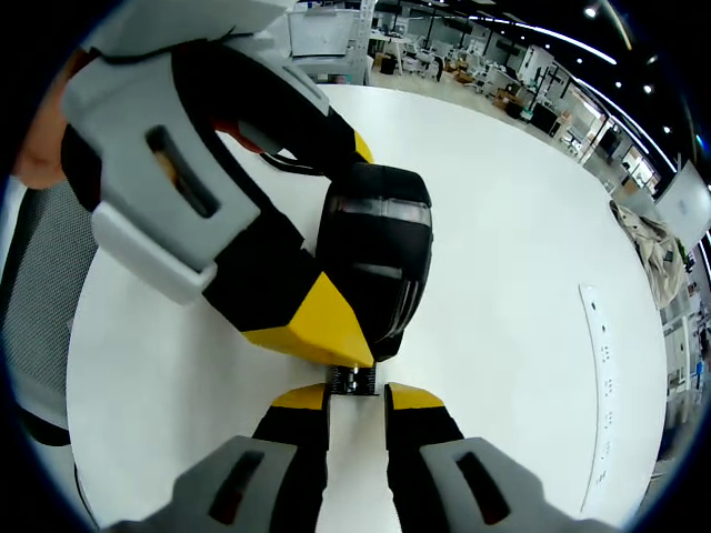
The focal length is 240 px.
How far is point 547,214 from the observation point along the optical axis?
233mm

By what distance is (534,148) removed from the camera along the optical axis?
0.362 meters

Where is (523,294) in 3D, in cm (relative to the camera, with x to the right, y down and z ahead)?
(14.2, 1.8, 16.7)

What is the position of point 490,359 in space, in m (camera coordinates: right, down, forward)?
(0.091, 0.059, 0.138)

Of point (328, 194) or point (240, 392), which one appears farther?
point (240, 392)

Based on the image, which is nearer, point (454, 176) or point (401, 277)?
point (401, 277)

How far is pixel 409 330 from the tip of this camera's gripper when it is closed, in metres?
0.042

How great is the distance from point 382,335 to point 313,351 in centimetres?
3.4

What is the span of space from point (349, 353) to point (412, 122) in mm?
345

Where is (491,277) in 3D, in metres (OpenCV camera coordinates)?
(0.108, 0.002, 0.172)

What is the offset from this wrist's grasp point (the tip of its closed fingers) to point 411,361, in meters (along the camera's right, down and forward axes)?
(0.028, -0.009, 0.009)

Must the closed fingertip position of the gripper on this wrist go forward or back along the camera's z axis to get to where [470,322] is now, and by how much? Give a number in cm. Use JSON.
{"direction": "forward", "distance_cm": 2.5}

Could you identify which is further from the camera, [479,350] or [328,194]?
[479,350]

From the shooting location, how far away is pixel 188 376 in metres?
0.110

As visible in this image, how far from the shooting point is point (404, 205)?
78mm

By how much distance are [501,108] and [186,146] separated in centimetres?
481.9

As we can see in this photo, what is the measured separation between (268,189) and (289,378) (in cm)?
15.8

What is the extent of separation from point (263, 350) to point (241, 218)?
105 millimetres

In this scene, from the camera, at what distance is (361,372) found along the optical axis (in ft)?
0.378

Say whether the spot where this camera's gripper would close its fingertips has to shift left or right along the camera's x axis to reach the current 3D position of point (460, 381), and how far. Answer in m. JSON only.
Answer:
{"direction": "right", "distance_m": 0.061}

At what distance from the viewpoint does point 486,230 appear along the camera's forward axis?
19.6 cm

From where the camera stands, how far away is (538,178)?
28.2cm

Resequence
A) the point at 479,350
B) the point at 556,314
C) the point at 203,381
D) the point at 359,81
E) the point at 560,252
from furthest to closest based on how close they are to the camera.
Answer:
the point at 359,81, the point at 560,252, the point at 556,314, the point at 479,350, the point at 203,381

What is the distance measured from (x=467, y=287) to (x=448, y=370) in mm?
65

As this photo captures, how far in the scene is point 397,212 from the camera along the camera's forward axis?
0.077 m

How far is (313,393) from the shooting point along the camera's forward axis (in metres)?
0.093

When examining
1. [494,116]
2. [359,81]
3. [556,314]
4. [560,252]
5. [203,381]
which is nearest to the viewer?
[203,381]
